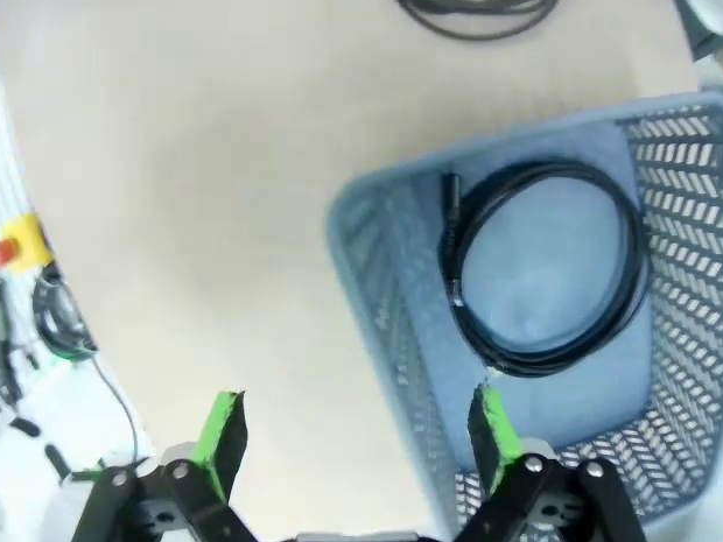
From where this photo was taken, how far away is the basket at (x=385, y=331)?
Estimated at 8.3 inches.
Camera-wise, the spot at (x=681, y=177) or the spot at (x=578, y=374), which is closer?
That would be the spot at (x=681, y=177).
Along the viewing direction, how far away is the spot at (x=518, y=236)?
Depth: 11.4 inches.
how far apart the spot at (x=222, y=183) and the basket at (x=385, y=331)
They're about 6.9 inches apart.
Depth to the spot at (x=222, y=183), please.
11.8 inches, roughly.
